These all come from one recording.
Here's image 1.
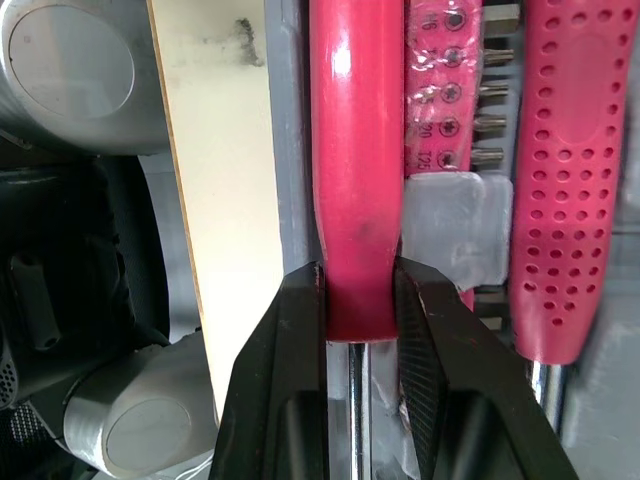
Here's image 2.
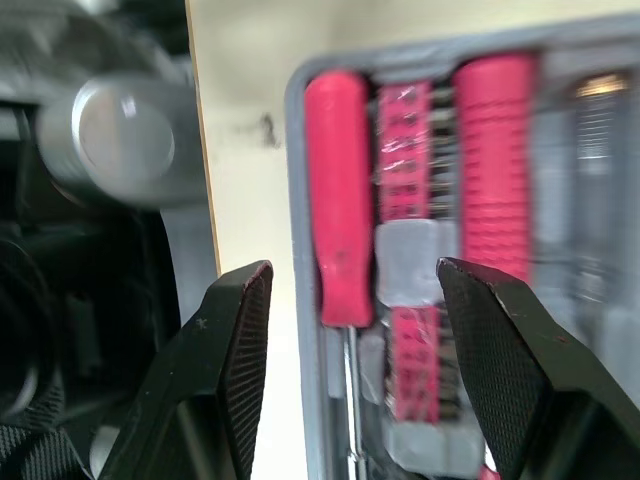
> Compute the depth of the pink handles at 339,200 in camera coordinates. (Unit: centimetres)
About 14.3 cm
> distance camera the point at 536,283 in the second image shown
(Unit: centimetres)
About 13.8 cm
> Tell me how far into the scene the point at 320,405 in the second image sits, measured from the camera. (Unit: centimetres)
About 16.3 cm
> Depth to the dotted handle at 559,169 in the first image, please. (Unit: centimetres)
About 9.1 cm
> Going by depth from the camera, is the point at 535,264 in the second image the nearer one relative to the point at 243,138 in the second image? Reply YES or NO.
YES
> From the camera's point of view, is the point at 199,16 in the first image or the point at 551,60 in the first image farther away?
The point at 199,16 in the first image
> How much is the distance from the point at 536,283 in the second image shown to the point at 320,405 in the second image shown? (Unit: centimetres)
About 9.7 cm
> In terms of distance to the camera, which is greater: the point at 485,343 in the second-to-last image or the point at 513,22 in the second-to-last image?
The point at 513,22 in the second-to-last image
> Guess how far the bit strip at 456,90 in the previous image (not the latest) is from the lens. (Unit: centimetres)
About 9.3 cm
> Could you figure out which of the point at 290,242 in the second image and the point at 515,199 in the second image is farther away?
The point at 290,242 in the second image
